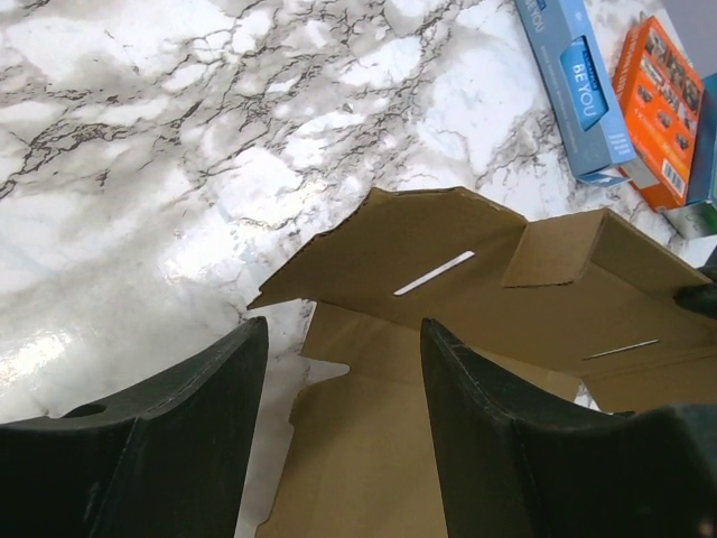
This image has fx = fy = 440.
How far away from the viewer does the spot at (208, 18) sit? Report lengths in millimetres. Approx. 217 mm
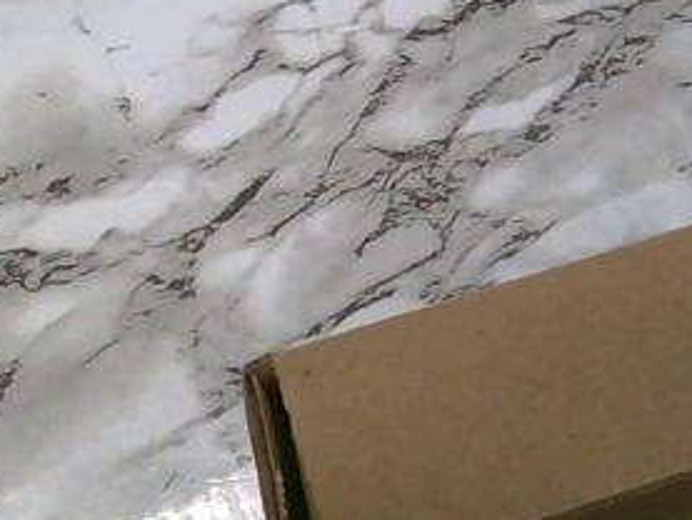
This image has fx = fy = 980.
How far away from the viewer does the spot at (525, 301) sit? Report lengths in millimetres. Approx. 92 mm
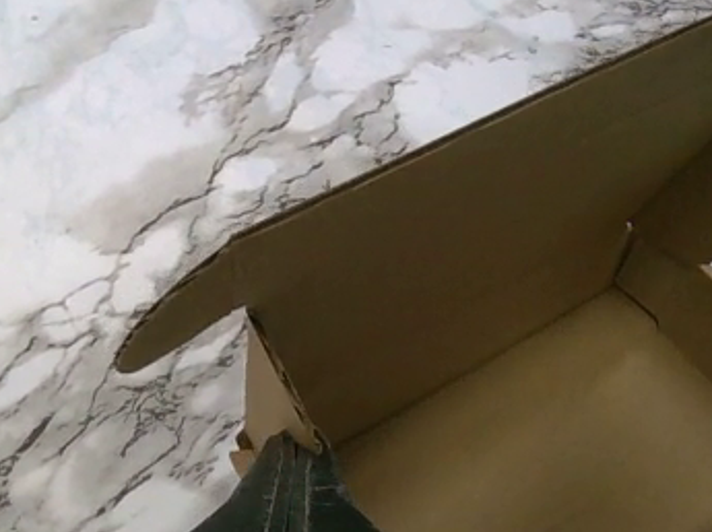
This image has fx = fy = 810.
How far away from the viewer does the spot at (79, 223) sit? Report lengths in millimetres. Approx. 241 mm
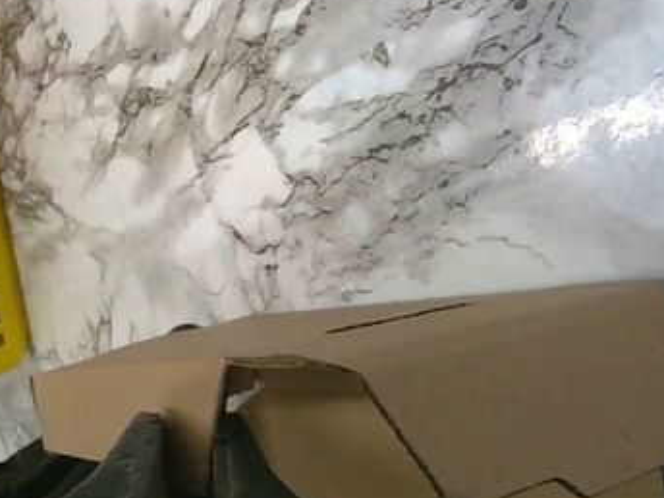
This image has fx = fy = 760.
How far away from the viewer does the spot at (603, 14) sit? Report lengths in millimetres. Approx. 162 mm
